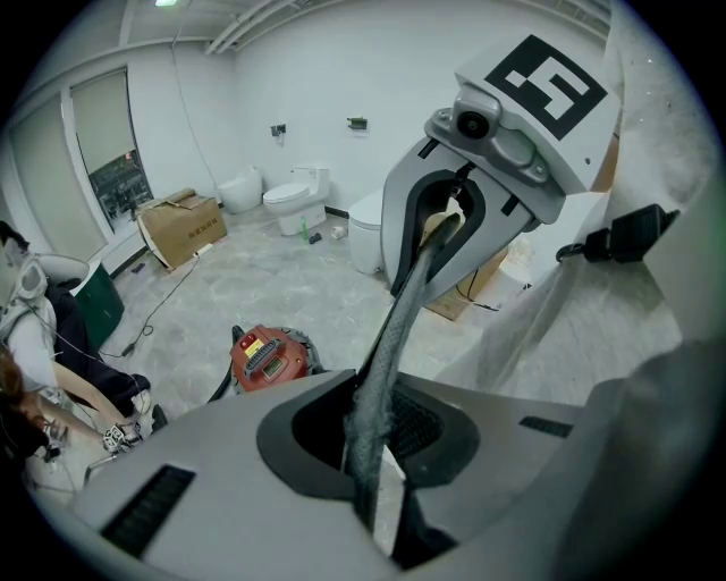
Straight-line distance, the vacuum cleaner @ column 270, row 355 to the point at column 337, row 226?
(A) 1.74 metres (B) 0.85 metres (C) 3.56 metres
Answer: A
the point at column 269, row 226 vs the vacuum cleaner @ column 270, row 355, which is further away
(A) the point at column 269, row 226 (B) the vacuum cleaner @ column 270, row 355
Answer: A
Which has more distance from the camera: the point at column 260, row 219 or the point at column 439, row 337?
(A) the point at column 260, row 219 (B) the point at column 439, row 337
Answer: A
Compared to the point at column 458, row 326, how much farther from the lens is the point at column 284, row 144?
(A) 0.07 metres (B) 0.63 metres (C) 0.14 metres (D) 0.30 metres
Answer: B
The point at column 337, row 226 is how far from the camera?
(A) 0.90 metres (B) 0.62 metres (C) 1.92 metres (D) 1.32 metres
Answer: C
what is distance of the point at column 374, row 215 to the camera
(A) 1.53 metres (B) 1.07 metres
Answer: B
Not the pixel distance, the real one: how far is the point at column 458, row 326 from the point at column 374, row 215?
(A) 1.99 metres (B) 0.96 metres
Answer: B
